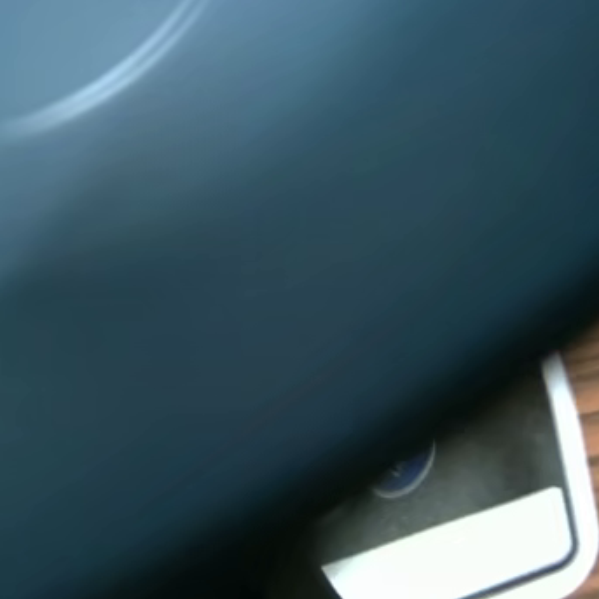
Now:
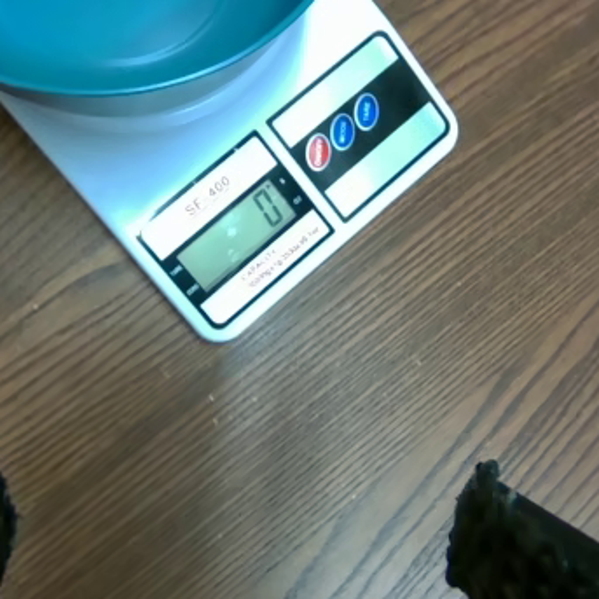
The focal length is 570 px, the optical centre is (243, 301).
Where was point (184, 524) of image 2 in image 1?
out of view
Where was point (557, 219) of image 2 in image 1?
out of view
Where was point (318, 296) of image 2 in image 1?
out of view
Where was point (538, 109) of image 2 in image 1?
out of view
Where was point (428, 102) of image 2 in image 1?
[551, 491]
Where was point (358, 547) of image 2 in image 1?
out of view
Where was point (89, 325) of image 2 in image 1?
out of view
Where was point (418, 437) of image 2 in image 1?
out of view
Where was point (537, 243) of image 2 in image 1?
out of view
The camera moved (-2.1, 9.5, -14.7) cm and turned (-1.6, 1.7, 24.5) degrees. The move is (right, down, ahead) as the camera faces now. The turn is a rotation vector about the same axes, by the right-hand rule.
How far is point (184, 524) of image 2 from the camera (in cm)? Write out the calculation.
In image 1: out of view, so can't triangulate
Estimated depth ≈ 25.2 cm
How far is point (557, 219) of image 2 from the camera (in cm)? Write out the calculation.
In image 1: out of view, so can't triangulate
Estimated depth ≈ 27.6 cm
